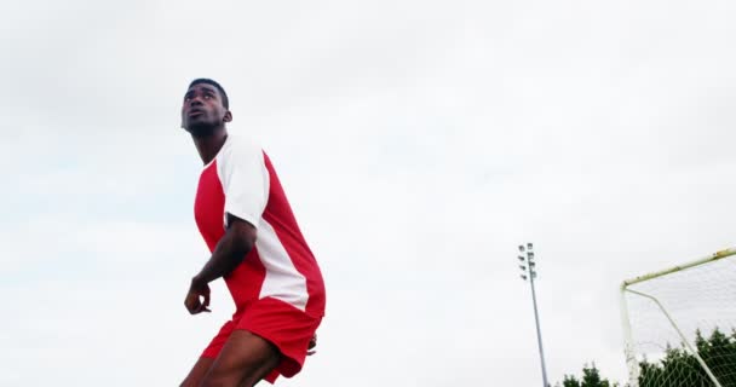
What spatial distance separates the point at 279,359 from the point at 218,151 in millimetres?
1028

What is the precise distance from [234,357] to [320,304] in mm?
508

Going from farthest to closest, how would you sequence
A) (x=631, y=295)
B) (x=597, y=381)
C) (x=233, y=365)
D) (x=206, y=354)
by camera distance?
1. (x=597, y=381)
2. (x=631, y=295)
3. (x=206, y=354)
4. (x=233, y=365)

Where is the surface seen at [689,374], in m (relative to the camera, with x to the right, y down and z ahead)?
(4.64, 2.61, 10.46)

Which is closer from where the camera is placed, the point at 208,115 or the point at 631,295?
the point at 208,115

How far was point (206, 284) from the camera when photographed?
3.09 metres

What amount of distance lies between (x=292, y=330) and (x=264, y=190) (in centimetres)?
61

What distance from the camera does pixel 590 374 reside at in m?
34.4

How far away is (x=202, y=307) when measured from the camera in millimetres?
3227

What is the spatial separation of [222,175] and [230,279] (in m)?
0.46

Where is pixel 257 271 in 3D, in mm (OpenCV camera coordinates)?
(-479, 338, 3131)

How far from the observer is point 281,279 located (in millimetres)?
3107

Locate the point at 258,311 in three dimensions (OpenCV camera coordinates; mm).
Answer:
(-449, 484, 2969)

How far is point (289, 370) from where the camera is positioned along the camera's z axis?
312cm

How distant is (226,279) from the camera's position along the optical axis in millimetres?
3168

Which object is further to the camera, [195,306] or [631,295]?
[631,295]

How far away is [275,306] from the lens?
9.84ft

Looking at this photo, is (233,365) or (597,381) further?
(597,381)

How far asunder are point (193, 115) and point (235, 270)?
0.77 m

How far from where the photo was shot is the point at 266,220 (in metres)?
3.21

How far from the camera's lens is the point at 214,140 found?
3.41 meters

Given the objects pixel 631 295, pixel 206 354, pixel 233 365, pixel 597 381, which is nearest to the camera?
pixel 233 365

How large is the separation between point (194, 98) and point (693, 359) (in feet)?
33.1
